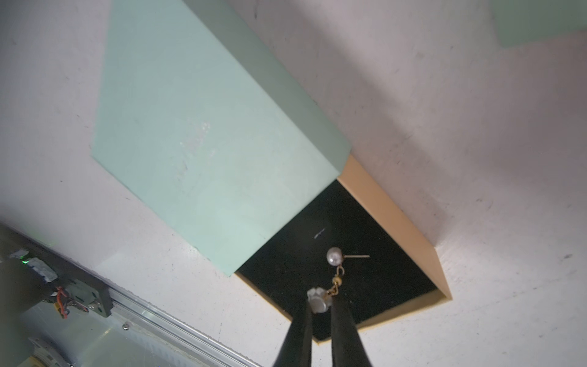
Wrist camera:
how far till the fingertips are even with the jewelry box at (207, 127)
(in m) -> approx. 0.019m
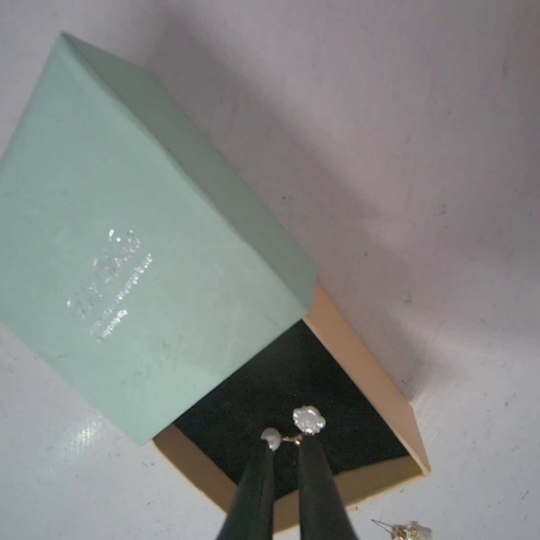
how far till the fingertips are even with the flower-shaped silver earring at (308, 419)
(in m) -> approx. 0.030m
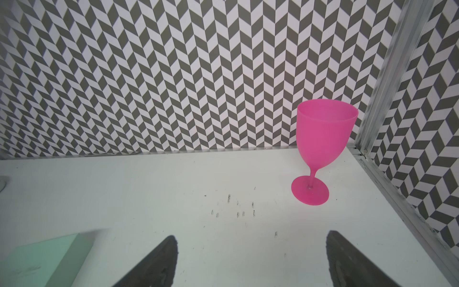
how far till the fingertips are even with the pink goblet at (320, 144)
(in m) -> approx. 0.154m
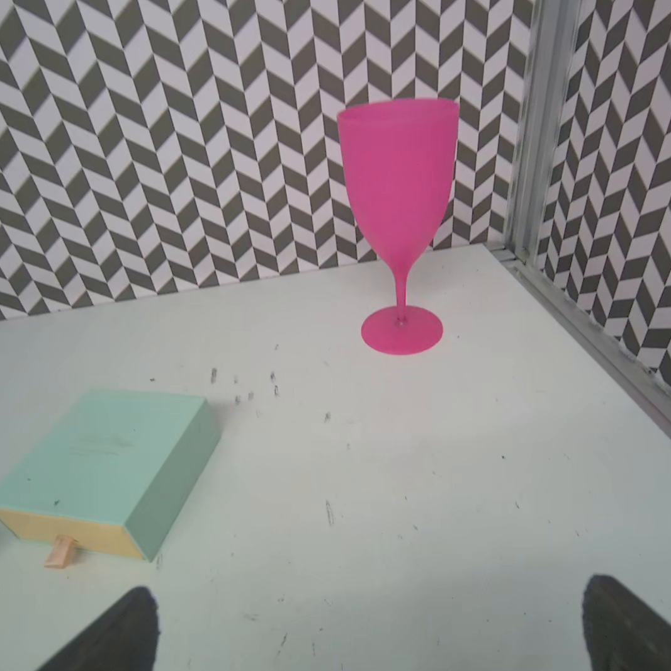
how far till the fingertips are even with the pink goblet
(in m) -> approx. 0.251m
